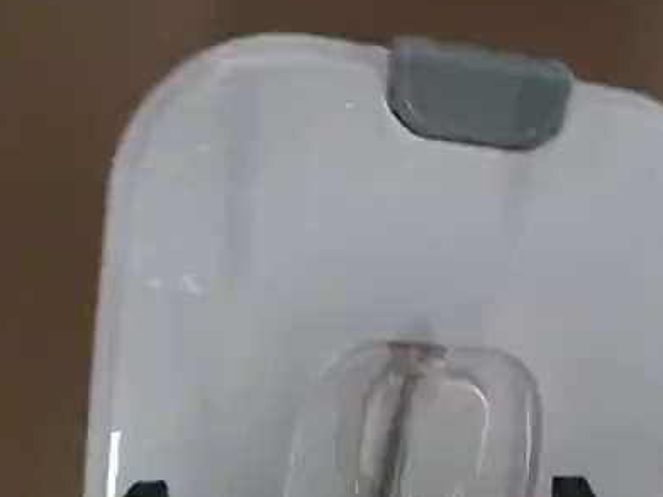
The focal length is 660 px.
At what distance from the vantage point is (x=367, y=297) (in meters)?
0.241

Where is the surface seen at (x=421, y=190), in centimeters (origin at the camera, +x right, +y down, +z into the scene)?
(3.3, -2.1, 23.5)

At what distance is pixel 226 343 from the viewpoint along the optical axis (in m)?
0.239

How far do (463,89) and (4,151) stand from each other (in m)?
0.253

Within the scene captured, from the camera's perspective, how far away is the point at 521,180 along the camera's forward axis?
0.237 m

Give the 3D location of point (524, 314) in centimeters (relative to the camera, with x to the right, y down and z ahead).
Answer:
(7.5, 2.6, 24.8)

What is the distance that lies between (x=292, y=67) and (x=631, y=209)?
0.455 ft

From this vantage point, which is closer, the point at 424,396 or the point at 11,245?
the point at 424,396

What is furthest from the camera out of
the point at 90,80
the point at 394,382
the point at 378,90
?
the point at 90,80

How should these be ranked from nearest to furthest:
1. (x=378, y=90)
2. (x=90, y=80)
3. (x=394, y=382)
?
(x=378, y=90)
(x=394, y=382)
(x=90, y=80)

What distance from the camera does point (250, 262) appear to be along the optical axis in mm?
234

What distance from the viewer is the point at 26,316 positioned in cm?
37.4

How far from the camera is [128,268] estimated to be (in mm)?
231

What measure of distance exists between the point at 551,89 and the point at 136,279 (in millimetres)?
160

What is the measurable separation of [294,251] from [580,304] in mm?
114

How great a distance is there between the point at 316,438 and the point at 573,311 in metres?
0.111

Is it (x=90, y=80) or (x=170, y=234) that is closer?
(x=170, y=234)

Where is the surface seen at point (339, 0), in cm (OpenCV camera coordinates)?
(0.5, -13.4, 35.6)

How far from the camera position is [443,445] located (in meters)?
0.256

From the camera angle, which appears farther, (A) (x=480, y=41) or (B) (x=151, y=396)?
(A) (x=480, y=41)

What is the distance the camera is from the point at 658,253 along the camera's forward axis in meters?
0.249

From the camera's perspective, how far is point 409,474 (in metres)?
0.257
